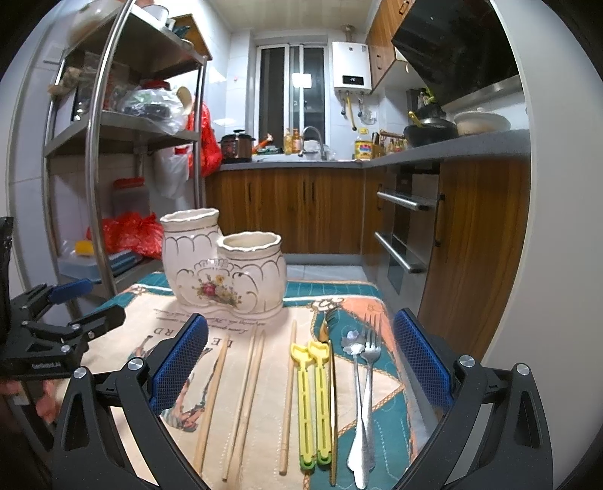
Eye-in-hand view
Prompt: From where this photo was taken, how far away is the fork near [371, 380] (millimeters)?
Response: 184 mm

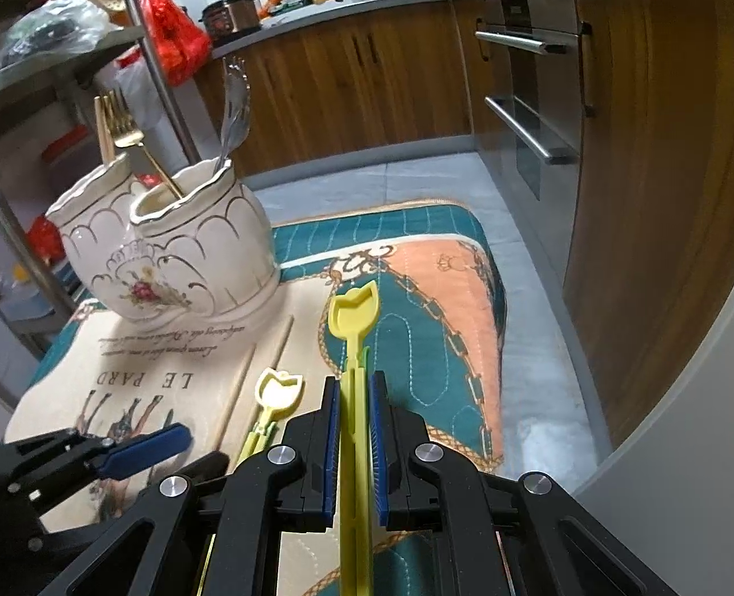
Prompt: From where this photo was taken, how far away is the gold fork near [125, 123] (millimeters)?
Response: 204 mm

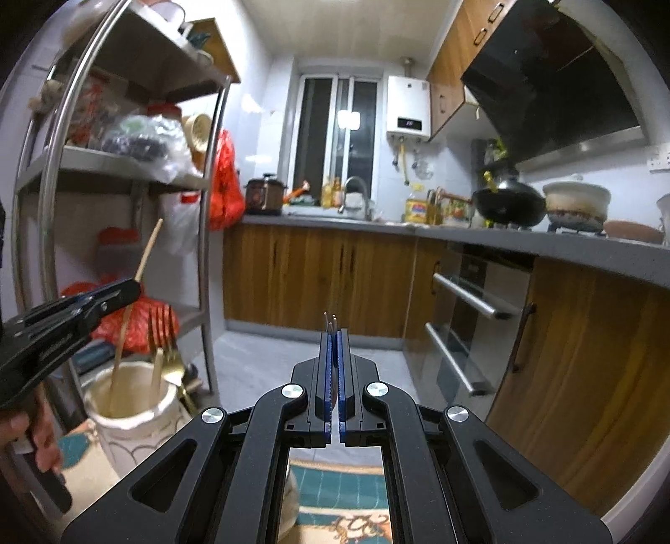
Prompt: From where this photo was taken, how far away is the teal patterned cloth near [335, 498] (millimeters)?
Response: 183 mm

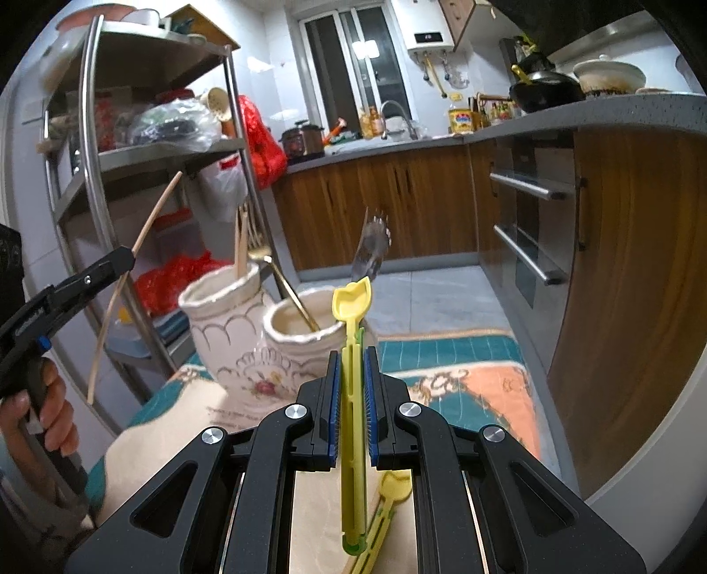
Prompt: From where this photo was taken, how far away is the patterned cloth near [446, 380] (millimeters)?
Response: 238 mm

